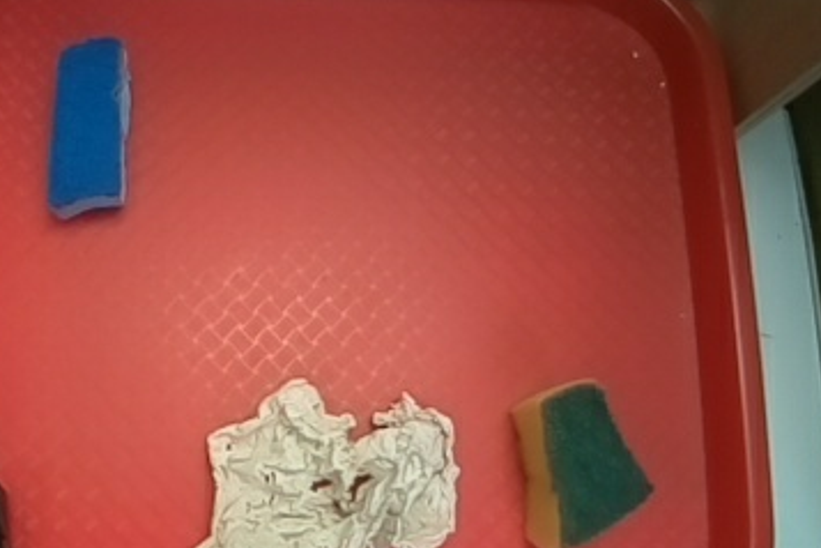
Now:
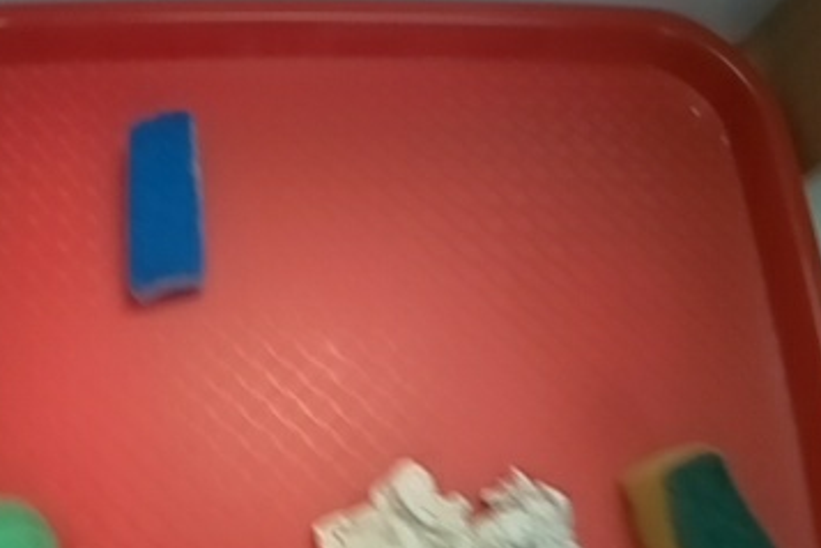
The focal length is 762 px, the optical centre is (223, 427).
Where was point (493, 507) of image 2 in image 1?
[379, 428]
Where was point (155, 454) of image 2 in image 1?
[67, 362]
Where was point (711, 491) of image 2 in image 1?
[585, 421]
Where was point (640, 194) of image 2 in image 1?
[561, 133]
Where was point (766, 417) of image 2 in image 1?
[668, 360]
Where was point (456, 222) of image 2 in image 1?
[372, 153]
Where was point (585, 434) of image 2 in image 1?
[479, 364]
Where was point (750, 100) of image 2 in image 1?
[688, 42]
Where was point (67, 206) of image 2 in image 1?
[0, 125]
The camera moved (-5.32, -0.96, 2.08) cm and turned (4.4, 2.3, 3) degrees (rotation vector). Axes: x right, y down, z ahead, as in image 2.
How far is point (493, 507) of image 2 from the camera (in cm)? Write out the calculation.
Same point in image 1: (379, 428)
Lens distortion: small
Corrected for the turn = (379, 428) rotated by (-4.4, -2.3, -3) degrees = (349, 479)
Disparity in x = 349 - 493 = -144 px
Pixels from centre = 349 - 223 = 126 px
Depth = (focal length * move right - pixels from centre * move ahead) / disparity = (762 * (-5.32) - 126 * 2.08) / (-144) = (-4053.84 - 262.08) / (-144) = -4315.92 / (-144) = 30.0 cm
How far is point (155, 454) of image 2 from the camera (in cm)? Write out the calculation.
Same point in image 1: (67, 362)
Lens distortion: small
Corrected for the turn = (67, 362) rotated by (-4.4, -2.3, -3) degrees = (34, 429)
Disparity in x = 34 - 155 = -121 px
Pixels from centre = 34 - 223 = -189 px
Depth = (focal length * move right - pixels from centre * move ahead) / disparity = (762 * (-5.32) - (-189) * 2.08) / (-121) = (-4053.84 - (-393.12)) / (-121) = -3660.72 / (-121) = 30.3 cm
